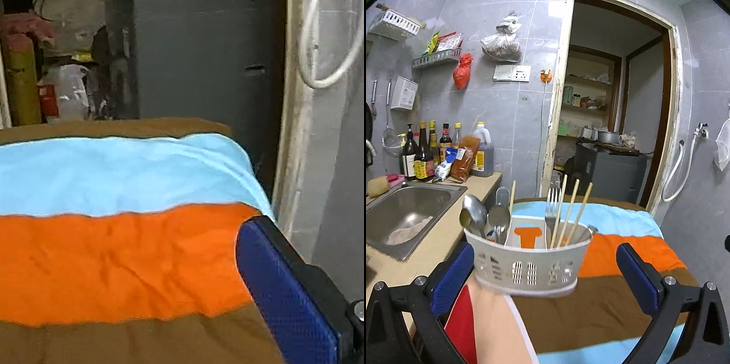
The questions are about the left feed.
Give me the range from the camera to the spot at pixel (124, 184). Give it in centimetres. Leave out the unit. 50.1
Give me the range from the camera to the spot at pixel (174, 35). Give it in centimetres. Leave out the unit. 120.0
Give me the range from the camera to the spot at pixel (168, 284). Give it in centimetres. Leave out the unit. 37.9
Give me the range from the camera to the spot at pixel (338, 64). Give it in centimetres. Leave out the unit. 95.4
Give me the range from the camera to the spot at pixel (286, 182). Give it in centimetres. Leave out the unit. 113.8
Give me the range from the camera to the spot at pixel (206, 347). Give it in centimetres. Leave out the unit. 31.4
